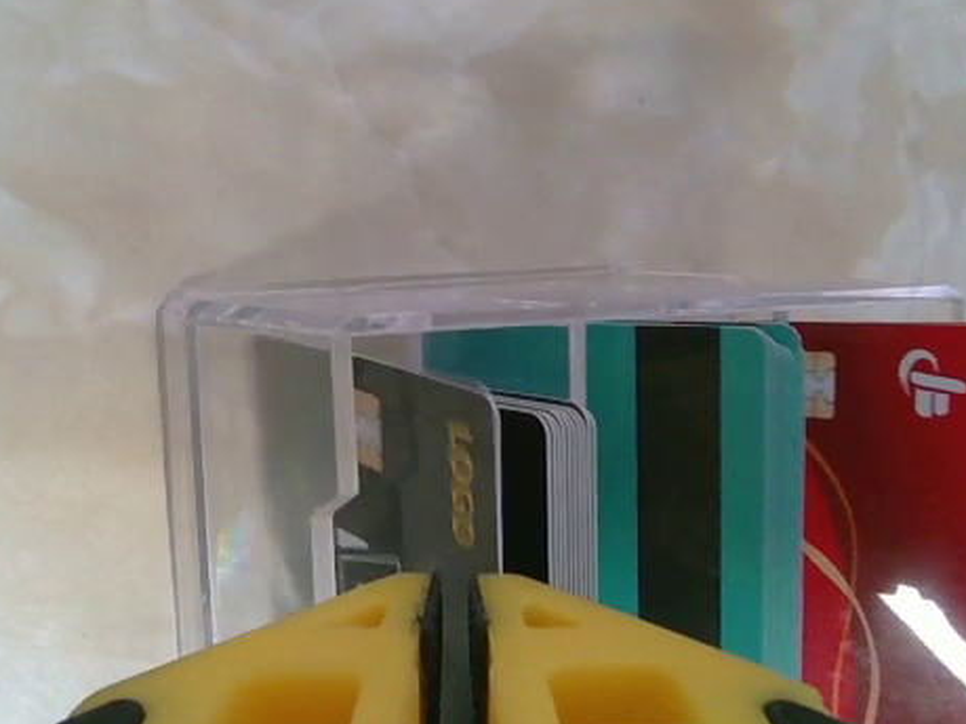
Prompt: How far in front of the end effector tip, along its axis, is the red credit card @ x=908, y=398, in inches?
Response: about 1.5 inches

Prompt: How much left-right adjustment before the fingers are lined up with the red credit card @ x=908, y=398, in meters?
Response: right: 0.069 meters

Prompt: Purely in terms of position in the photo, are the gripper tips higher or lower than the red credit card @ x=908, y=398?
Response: lower

